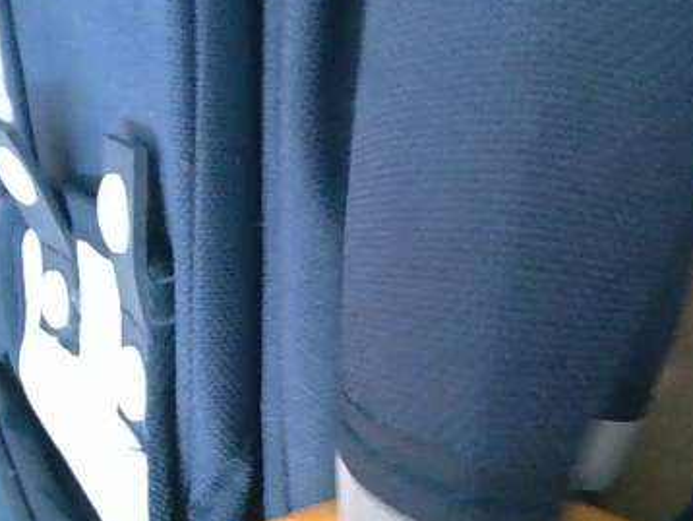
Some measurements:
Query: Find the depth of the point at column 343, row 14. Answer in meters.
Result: 0.086 meters.
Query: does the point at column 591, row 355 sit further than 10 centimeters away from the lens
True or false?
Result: False.
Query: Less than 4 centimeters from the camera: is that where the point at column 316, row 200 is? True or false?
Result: False.
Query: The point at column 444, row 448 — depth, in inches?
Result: 2.1 inches.
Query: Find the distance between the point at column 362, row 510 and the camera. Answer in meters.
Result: 0.059 meters.
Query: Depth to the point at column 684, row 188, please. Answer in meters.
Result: 0.050 meters.
